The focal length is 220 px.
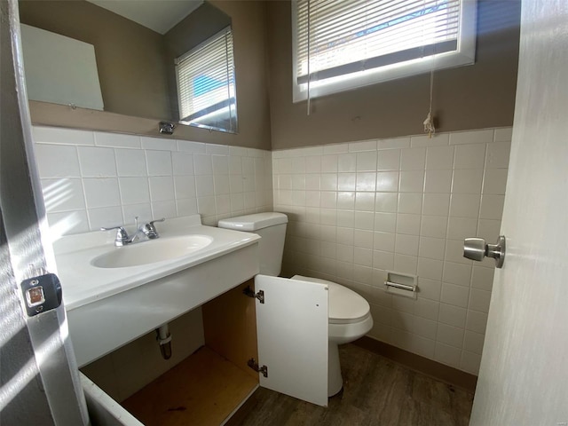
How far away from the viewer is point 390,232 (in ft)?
3.98

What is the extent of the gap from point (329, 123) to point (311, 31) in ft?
1.80

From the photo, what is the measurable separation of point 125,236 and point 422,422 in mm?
1470

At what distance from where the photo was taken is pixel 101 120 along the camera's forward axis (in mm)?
847

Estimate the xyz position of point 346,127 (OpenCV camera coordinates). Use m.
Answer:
(0.36, -0.49, 1.28)

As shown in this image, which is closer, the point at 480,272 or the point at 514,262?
the point at 514,262

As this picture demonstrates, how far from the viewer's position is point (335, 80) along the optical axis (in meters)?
1.28

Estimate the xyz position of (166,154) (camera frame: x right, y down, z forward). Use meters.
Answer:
(-0.54, -0.27, 1.03)

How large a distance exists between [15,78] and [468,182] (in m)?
1.35

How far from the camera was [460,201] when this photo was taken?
1.03 meters

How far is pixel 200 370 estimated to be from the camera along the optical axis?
120 centimetres

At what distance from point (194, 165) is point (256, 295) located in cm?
71

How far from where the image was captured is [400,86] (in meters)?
1.10

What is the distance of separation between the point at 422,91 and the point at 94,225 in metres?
1.52

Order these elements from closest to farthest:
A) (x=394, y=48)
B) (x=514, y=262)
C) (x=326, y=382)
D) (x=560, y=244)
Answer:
(x=560, y=244) < (x=514, y=262) < (x=326, y=382) < (x=394, y=48)

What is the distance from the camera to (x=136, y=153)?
94 cm

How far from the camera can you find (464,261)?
1043mm

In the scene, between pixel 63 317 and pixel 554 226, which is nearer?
pixel 554 226

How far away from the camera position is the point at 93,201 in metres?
0.83

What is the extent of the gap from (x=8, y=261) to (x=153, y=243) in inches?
28.1

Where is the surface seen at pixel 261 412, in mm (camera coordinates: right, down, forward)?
(-104, 914, 1027)

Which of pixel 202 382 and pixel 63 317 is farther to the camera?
pixel 202 382

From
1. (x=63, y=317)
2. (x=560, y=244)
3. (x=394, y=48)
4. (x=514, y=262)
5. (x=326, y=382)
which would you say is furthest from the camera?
(x=394, y=48)
